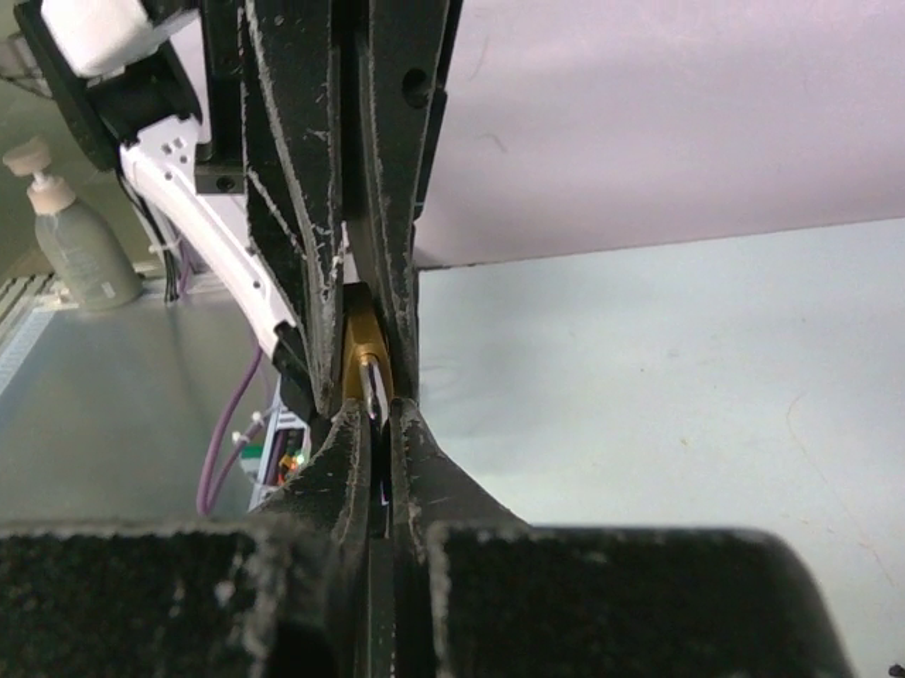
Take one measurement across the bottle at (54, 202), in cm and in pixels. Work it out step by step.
True span ≈ 20.6 cm
Endpoints: (21, 147), (116, 306)
Span in pixels = √((116 − 21)² + (306 − 147)²) = 185 px
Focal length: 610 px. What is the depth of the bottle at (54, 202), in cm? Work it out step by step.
Distance from the camera = focal length × true span ÷ span in pixels = 610 × 20.6 ÷ 185 = 67.9 cm
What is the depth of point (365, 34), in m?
0.15
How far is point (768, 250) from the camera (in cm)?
64.4
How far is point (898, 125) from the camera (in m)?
0.65
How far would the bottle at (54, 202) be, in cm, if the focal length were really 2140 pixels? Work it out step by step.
Distance from the camera = focal length × true span ÷ span in pixels = 2140 × 20.6 ÷ 185 = 238.3 cm
